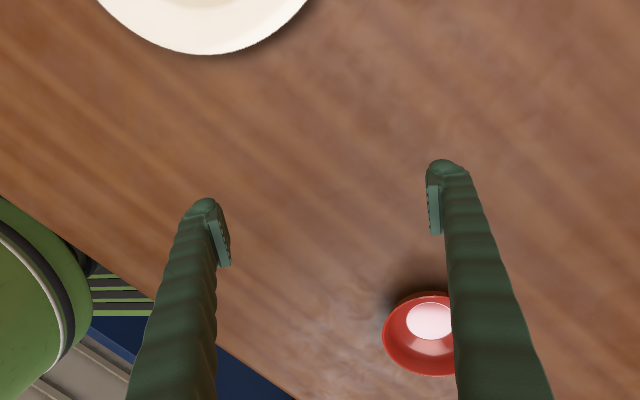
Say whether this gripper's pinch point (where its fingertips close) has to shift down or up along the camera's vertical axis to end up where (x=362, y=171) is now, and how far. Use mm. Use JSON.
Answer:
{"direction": "up", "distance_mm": 35}

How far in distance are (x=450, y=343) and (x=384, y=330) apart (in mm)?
94

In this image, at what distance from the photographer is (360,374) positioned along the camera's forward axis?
465 millimetres

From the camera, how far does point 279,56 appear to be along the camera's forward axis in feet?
1.076

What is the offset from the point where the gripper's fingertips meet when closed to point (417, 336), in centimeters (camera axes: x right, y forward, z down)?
(12.2, 18.3, 17.1)

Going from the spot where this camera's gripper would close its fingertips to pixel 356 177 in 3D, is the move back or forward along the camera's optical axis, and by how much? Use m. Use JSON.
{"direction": "forward", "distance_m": 0.127}

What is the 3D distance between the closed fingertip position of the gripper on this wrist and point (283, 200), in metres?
0.158

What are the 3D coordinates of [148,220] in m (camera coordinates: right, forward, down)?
(-0.224, 0.426, 0.027)

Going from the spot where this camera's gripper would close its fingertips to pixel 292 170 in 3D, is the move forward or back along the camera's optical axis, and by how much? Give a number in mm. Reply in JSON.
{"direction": "forward", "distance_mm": 136}

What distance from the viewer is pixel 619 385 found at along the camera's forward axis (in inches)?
15.94

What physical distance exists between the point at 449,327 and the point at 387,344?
0.265 ft

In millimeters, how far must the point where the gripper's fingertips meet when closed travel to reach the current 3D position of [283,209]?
163

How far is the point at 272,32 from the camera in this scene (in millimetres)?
304

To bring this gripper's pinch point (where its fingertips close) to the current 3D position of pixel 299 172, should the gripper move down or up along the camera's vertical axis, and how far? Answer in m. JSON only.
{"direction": "up", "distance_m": 0.035}

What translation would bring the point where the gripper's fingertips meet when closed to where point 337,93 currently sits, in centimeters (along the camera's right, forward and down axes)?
(1.5, 9.9, -11.2)

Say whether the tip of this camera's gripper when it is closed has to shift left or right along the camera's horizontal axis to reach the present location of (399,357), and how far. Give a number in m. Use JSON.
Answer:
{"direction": "right", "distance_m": 0.096}

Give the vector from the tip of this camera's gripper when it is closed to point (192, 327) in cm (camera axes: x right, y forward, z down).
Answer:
(-4.5, -12.7, 3.8)

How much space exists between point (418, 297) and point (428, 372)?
0.114 meters

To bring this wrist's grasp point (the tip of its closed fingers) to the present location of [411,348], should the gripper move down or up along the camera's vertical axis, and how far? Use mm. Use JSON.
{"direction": "down", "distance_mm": 187}

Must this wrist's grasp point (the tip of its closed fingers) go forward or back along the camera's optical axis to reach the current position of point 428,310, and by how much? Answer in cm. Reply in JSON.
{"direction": "forward", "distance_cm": 16.7}
